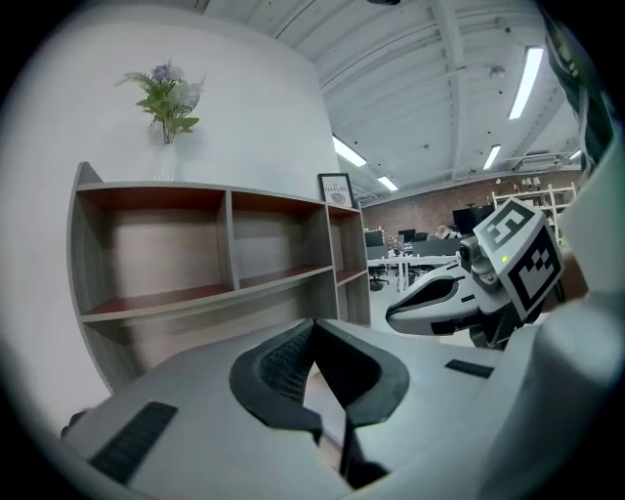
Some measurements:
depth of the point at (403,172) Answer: around 145.9in
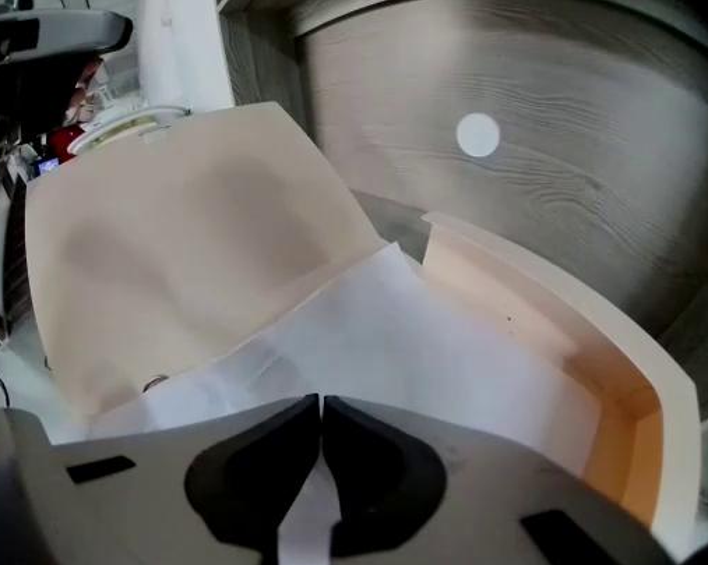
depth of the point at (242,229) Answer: around 6.6in
